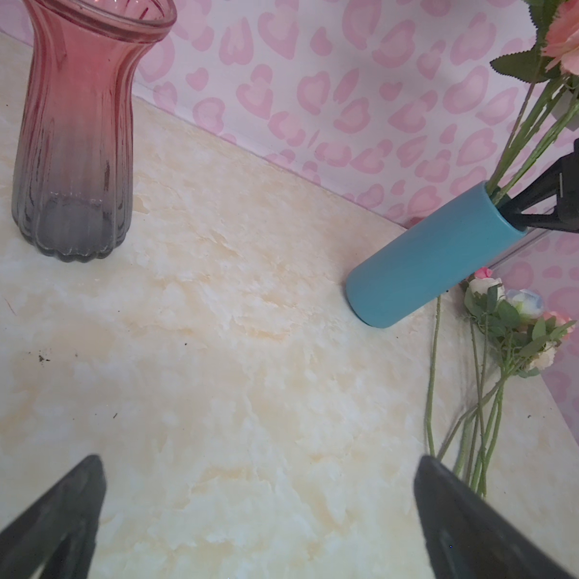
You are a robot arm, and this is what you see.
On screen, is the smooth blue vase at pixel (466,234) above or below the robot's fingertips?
Above
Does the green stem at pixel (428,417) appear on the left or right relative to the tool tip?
Right
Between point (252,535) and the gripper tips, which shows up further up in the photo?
The gripper tips
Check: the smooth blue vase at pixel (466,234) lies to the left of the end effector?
No
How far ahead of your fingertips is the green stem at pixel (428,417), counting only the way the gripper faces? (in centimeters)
Roughly 26.0 cm
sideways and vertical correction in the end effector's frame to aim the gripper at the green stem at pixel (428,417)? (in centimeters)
24.1 cm right and 25.9 cm down
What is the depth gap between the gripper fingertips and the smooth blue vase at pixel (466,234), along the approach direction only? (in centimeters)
Roughly 28.9 cm
